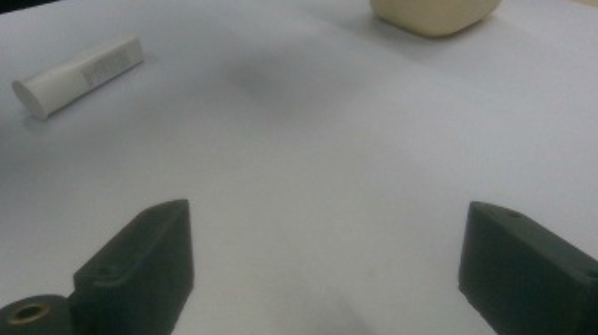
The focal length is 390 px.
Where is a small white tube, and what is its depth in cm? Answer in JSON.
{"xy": [47, 91], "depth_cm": 24.5}
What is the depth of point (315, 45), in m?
0.30
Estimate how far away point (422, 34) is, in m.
0.29
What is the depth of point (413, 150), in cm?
20.8
